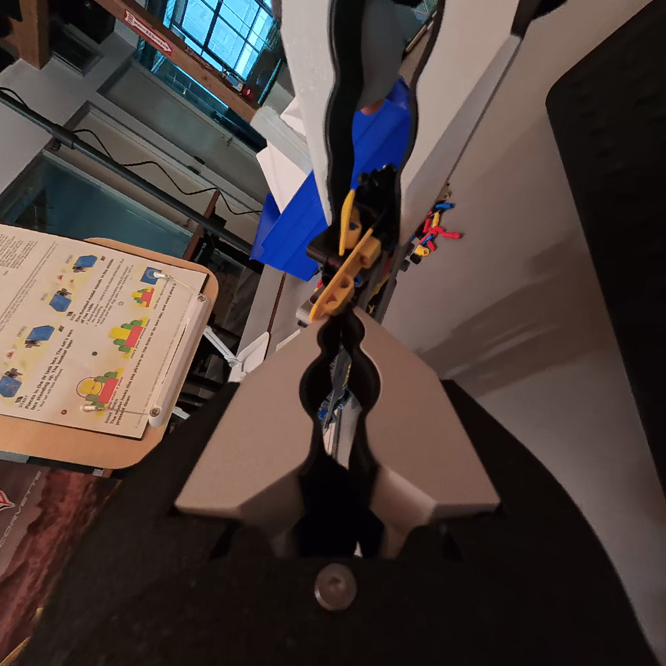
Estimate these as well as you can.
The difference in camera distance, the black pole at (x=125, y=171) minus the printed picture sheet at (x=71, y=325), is 25.8 cm.
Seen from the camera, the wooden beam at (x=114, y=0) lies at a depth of 340.1 cm.
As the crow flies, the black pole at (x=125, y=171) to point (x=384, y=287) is 82.9 cm.
